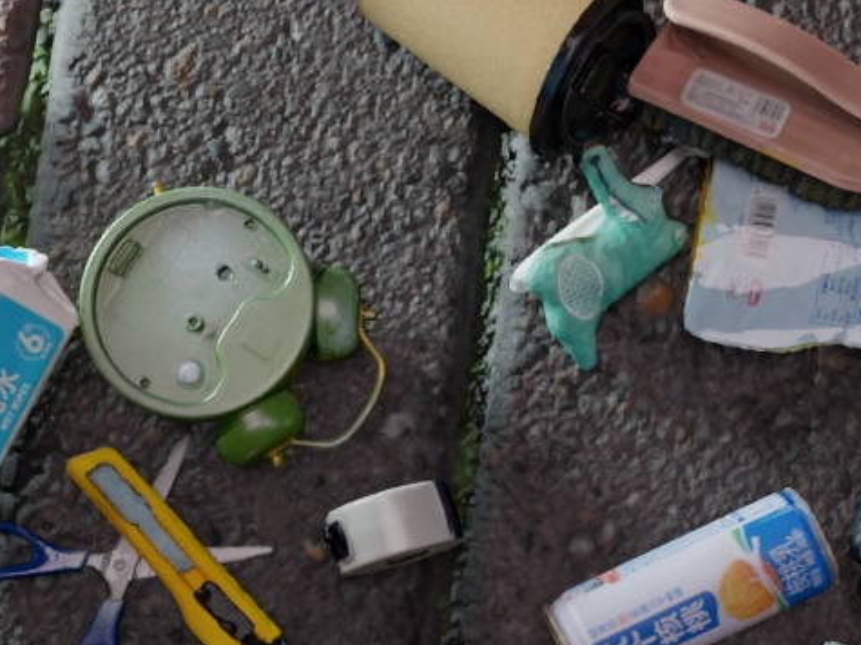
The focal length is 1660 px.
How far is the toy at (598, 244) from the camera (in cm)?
83.4
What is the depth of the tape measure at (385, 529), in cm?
81.1
